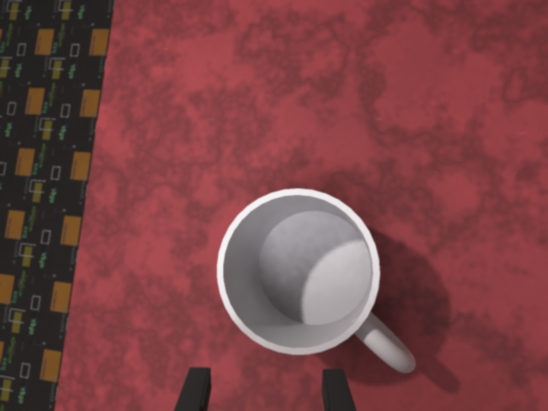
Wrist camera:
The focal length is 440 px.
(1) Teleop check — nudging the hand 11 inches forward, would it still be short of the mug at pixel column 304, row 277?
Solution: no
(2) How far sideways, vertically and forward or back is the spot at pixel column 276, row 30 from the tool tip? Answer in inches.
Solution: 0.2 inches right, 4.9 inches up, 8.4 inches forward
(3) In the image from the wrist camera, what shift lines the gripper up on the spot at pixel column 509, row 30? Answer in inches.
Solution: 6.1 inches right, 4.9 inches up
(4) For alignment with the mug at pixel column 304, row 277, is a left correction of the hand required?
Solution: no
(5) is the spot at pixel column 304, row 374 on the gripper's right side
Solution: yes
(6) Project the fingertip-to-spot at pixel column 304, row 374 vector onto the approach axis: how long is it? Answer in inches.
Solution: roughly 4.1 inches
